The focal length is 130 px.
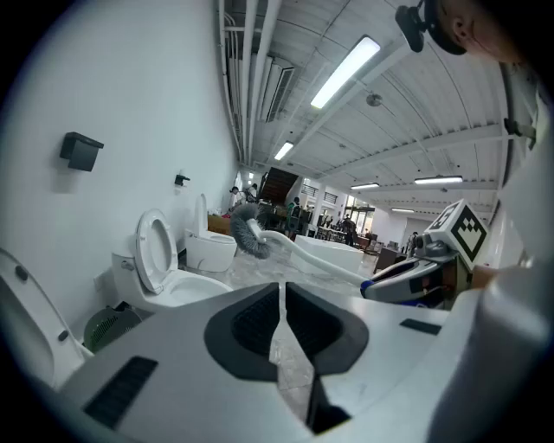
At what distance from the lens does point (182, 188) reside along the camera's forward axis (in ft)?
4.462

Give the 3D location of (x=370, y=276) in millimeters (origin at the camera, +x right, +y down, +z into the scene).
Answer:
(2232, 1408, 2739)

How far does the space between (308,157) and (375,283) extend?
444.6cm

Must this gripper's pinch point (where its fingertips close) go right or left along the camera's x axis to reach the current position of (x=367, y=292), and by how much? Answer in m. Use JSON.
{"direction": "right", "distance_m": 0.108}

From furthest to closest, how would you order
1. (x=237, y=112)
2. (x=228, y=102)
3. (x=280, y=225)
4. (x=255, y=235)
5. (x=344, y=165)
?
(x=280, y=225) > (x=344, y=165) > (x=237, y=112) > (x=228, y=102) > (x=255, y=235)

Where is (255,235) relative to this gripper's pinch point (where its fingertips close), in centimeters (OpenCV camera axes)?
(-4.9, -2.7, 10.4)

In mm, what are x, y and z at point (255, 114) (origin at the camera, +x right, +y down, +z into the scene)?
(-456, -1953, 2004)

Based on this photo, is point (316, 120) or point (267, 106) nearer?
point (267, 106)

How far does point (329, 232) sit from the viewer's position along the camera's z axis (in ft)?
16.909

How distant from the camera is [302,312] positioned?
8.1 centimetres

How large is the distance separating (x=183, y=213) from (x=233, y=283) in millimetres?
1152

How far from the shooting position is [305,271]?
239.2 centimetres

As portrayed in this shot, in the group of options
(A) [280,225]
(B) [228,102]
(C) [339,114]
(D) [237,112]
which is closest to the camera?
(B) [228,102]

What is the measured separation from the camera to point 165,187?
1.018 metres

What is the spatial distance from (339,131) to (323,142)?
0.592 metres

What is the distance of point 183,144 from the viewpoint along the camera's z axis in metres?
1.099

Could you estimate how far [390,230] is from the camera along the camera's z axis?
4725 millimetres

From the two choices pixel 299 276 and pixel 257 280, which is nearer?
pixel 257 280

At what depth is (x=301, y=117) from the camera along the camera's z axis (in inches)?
86.98

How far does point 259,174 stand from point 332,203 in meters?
3.330

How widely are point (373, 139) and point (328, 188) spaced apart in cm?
290.0

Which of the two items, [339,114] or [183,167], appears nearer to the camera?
[183,167]

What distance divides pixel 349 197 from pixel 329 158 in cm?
218.1

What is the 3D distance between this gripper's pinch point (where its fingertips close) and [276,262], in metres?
2.615

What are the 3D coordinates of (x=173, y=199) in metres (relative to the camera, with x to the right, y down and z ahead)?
(-1.201, -0.234, 1.220)

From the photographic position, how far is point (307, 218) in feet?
17.133

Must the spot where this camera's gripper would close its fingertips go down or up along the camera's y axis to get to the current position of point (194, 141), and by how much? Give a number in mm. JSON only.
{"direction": "up", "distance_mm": 1024}
